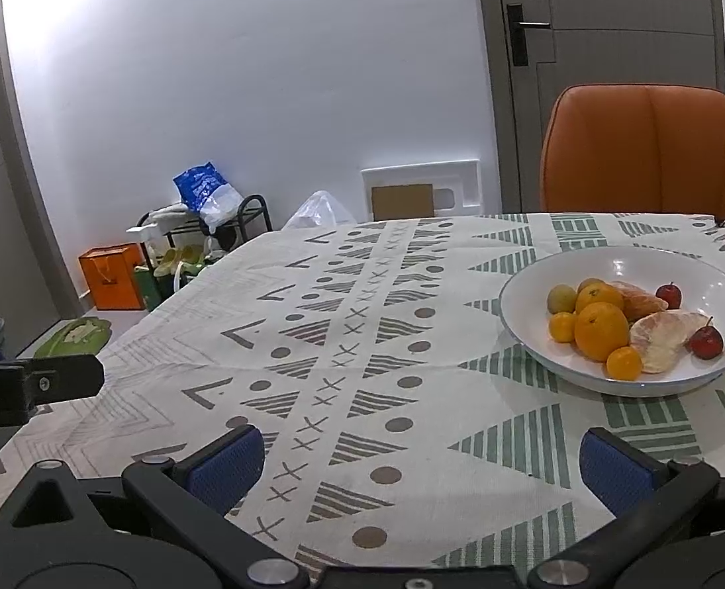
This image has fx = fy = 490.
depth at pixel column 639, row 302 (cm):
34
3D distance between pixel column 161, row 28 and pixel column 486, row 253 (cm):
209
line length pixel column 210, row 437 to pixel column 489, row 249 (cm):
36
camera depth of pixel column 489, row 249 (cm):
54
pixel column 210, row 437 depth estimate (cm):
35
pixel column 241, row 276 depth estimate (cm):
62
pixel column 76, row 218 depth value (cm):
256
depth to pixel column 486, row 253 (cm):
53
